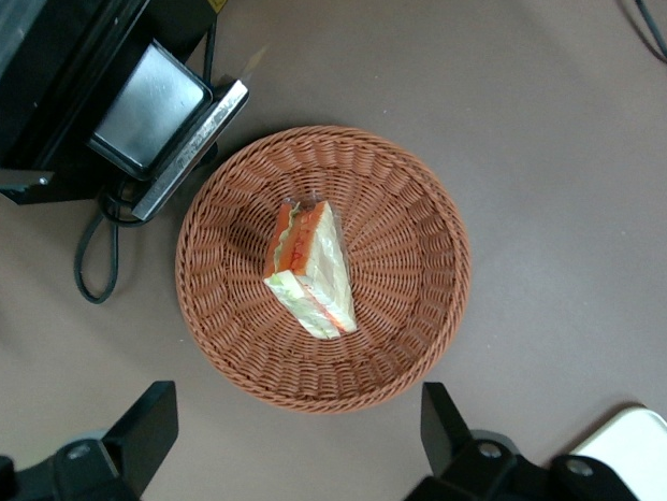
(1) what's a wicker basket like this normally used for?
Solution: It's normally used to hold or serve things like bread, fruit or snacks.
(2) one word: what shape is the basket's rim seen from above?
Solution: Round
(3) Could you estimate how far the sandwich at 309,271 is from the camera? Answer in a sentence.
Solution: As far as I can tell, the sandwich at 309,271 is 33.2 centimeters from the camera.
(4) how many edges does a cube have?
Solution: 12 edges
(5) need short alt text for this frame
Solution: Wrapped sandwich in a woven basket
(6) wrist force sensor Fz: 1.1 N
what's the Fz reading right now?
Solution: 1.1 N
